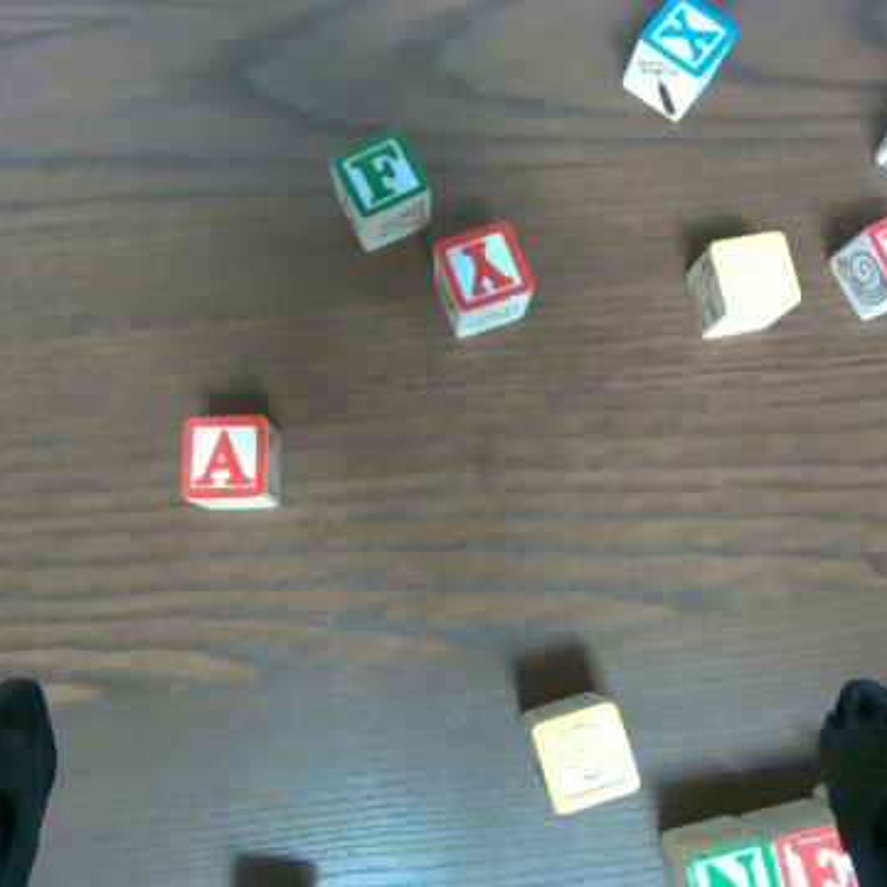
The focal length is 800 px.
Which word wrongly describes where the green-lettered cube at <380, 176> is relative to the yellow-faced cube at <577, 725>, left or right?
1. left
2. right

2

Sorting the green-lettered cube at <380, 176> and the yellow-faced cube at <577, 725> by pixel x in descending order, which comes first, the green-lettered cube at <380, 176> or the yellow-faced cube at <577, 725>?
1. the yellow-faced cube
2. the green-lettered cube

1

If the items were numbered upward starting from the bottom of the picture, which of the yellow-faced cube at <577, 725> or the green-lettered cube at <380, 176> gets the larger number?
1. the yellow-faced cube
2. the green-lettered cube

2

